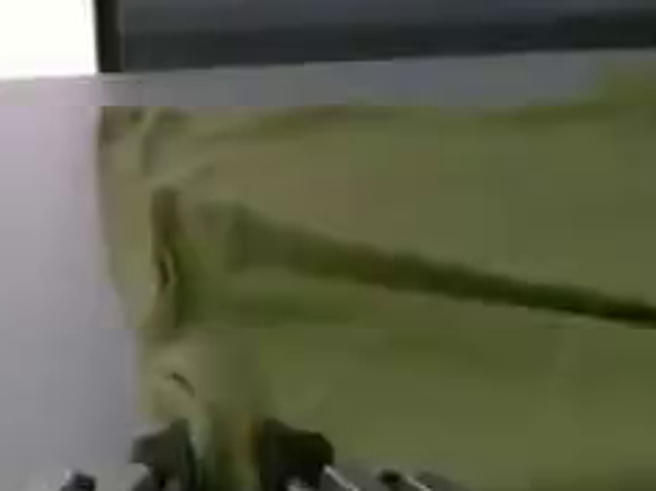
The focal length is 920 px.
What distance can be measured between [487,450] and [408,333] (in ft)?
0.18

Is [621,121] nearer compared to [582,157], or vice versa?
[582,157]

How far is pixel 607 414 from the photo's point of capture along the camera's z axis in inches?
9.81

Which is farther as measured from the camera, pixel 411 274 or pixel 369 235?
pixel 369 235

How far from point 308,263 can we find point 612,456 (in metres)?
0.11

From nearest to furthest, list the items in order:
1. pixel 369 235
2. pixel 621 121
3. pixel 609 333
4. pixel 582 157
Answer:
pixel 609 333 < pixel 369 235 < pixel 582 157 < pixel 621 121

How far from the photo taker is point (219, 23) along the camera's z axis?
1.08 m

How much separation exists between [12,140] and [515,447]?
0.30m

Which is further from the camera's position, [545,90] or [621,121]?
[545,90]

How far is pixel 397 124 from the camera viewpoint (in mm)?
458

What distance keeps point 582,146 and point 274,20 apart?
0.70m

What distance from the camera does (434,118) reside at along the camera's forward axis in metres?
0.47

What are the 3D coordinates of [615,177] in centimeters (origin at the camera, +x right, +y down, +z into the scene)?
(11.7, -2.9, 41.0)

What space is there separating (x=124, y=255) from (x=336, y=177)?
114 millimetres

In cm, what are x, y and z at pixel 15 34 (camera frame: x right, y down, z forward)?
(-56.6, -38.2, 159.5)

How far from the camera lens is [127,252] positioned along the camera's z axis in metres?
0.32

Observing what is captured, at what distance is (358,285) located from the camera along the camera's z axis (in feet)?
0.97

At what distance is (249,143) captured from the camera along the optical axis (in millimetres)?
432

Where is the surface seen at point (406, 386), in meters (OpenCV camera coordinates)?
(0.019, 0.037, 0.248)

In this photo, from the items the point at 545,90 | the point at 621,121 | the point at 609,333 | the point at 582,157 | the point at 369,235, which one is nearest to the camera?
the point at 609,333

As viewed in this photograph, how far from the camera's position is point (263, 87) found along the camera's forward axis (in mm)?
521

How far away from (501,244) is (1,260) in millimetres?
180

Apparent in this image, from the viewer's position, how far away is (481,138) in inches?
17.59
